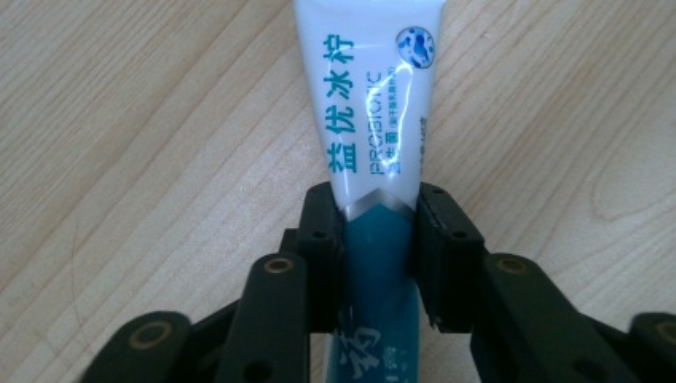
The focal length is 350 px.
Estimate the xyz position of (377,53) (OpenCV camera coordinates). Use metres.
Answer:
(0.009, -0.034, 0.085)

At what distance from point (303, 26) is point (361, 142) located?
34 mm

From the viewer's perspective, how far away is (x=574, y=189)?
0.368 feet

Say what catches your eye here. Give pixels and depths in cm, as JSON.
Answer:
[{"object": "tube", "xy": [375, 102], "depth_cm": 8.5}]

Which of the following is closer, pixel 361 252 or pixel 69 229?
pixel 361 252

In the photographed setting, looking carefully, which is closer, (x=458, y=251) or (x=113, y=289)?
(x=458, y=251)

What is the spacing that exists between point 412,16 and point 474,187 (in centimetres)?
5.7

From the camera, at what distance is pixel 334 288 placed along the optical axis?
7.6cm

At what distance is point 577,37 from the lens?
11.1 centimetres

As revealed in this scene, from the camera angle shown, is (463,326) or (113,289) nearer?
(463,326)

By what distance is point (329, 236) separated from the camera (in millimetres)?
75

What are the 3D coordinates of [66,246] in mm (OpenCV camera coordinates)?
(-99, 20, 125)

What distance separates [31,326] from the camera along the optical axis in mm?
126

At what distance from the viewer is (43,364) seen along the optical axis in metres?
0.126

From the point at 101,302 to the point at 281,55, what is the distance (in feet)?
0.359

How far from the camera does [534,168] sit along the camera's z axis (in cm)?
11.3

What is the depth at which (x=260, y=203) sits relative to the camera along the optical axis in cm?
11.9
